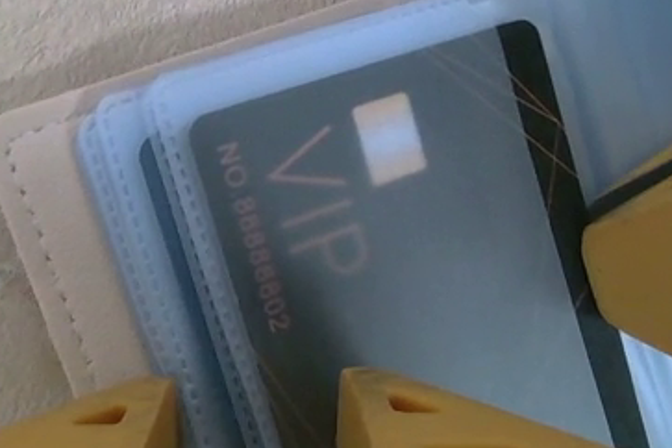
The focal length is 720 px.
<question>pointing at the dark VIP card at pixel (395, 200): required horizontal and vertical move</question>
<answer>right: 0.020 metres and up: 0.020 metres</answer>
<question>Along the tool's pointing axis, how far past the tip is the dark VIP card at pixel (395, 200)?</question>
<answer>about 0.019 metres</answer>
